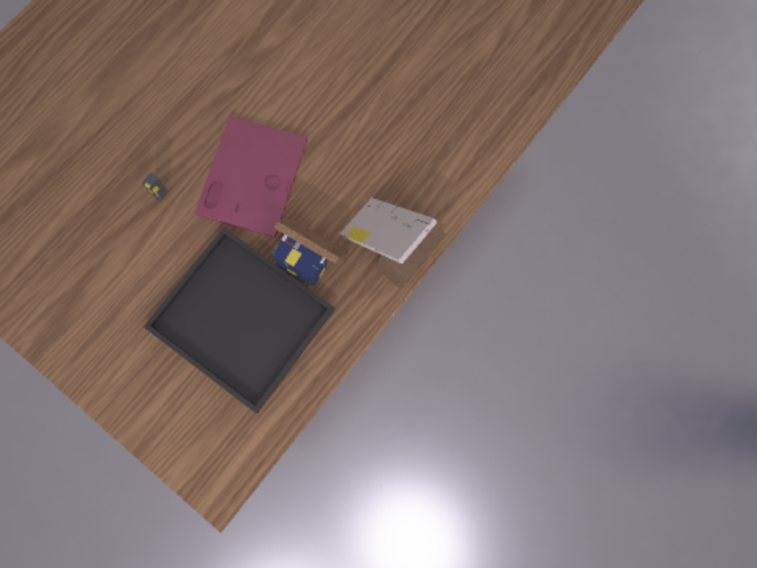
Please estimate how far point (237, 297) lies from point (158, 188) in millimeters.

214mm

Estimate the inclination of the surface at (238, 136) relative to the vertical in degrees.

90°

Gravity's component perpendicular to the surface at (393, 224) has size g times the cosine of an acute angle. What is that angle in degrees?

44°

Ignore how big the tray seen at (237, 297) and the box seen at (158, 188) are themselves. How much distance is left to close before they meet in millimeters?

118mm

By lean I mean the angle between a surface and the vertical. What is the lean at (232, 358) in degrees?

90°

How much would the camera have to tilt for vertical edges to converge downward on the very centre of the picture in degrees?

12°

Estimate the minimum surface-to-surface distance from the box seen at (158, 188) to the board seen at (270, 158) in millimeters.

56mm

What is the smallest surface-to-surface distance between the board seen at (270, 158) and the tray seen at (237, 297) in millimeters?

11mm

